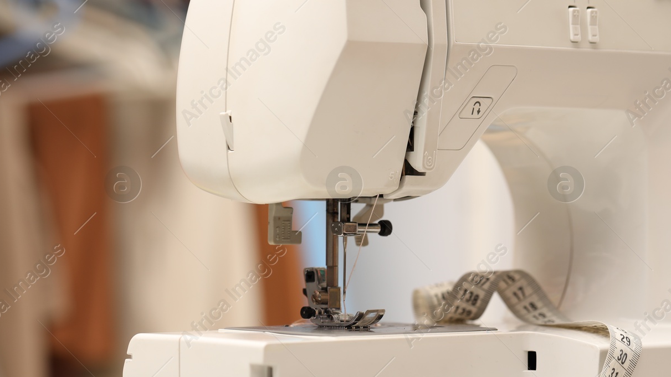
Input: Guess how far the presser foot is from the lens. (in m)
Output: 0.647m.
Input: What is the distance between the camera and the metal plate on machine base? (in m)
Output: 0.609m.
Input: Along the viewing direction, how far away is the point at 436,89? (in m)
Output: 0.613m.
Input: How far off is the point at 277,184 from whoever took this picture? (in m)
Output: 0.615m.
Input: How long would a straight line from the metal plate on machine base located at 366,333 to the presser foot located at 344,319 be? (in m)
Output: 0.040m.
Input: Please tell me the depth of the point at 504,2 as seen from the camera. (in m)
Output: 0.627m.
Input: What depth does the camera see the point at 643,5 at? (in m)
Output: 0.655m.
